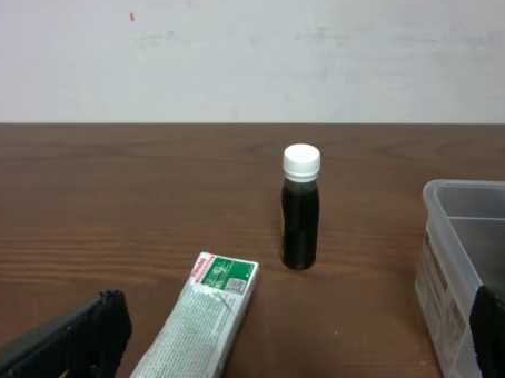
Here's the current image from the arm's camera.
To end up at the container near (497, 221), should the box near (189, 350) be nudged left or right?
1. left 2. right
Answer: 2
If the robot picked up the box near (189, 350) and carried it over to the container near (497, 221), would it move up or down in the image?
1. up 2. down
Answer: 1
